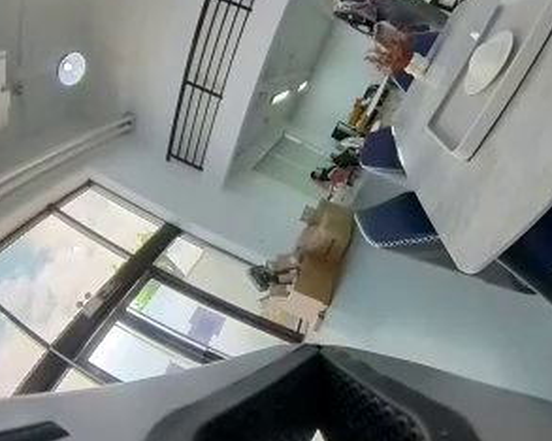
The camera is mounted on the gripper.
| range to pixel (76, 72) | 390 centimeters. |
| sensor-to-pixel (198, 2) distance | 388 centimeters. |
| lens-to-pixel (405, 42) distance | 92 centimeters. |
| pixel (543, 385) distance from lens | 67 centimeters. |
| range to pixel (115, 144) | 525 centimeters. |
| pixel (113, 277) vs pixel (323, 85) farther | Pixel (323, 85). |
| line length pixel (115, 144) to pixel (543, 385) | 648 centimeters. |
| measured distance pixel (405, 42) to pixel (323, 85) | 636 centimeters. |
